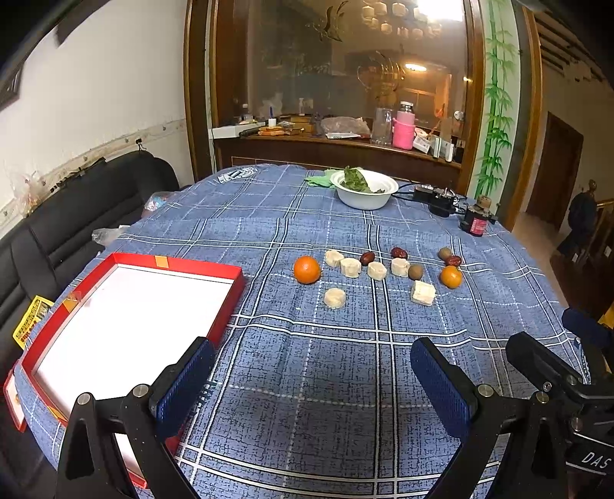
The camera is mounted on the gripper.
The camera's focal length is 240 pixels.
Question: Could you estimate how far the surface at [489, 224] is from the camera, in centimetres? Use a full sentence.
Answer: Measured from the camera, the surface at [489, 224] is 45.5 cm away.

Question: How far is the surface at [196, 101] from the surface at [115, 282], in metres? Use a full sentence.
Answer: The surface at [196, 101] and the surface at [115, 282] sit about 1.331 m from each other.

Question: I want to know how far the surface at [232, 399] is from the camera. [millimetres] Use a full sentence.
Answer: Looking through the camera, the surface at [232, 399] is about 177 mm away.

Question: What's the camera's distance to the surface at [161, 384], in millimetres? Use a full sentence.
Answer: The range from the camera to the surface at [161, 384] is 65 mm.

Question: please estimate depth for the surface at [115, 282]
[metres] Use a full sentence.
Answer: From the viewpoint of this photo, the surface at [115, 282] is 0.278 m away.

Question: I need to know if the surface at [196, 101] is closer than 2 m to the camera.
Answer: Yes

